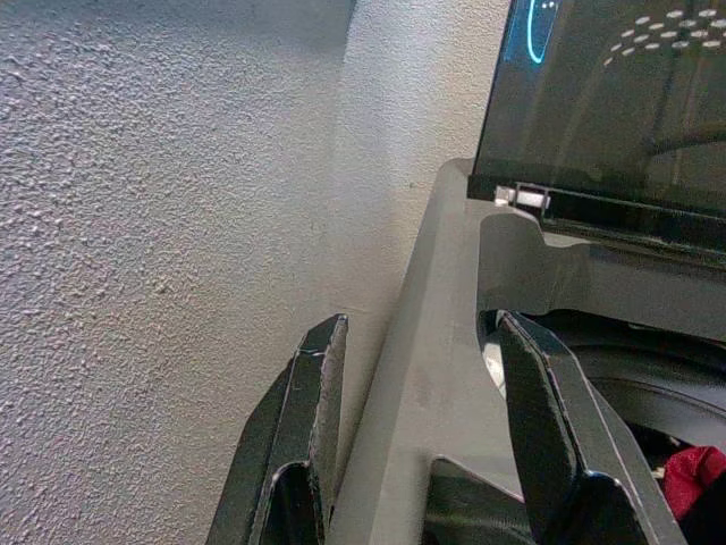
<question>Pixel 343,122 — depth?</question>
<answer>55.3 cm.</answer>
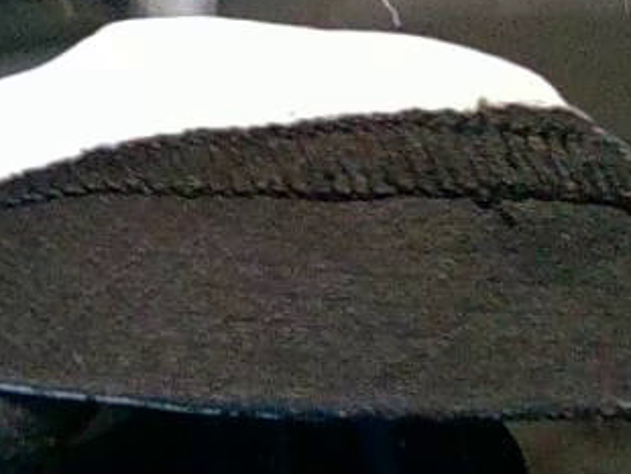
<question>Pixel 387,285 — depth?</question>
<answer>6.4 cm.</answer>
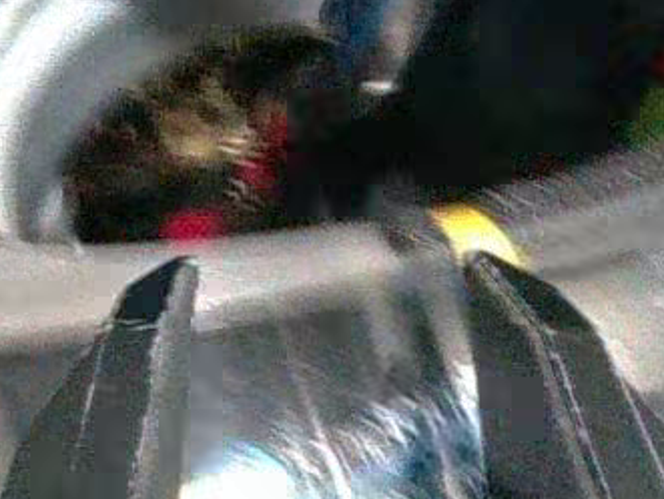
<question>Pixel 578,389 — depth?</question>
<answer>8.3 cm.</answer>
